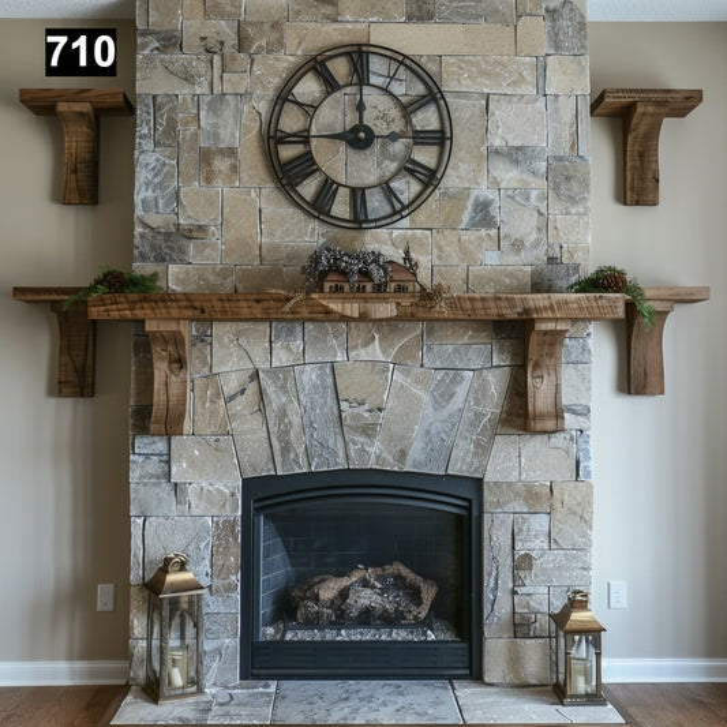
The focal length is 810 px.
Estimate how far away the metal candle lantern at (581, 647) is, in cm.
281.4
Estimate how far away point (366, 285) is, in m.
2.77
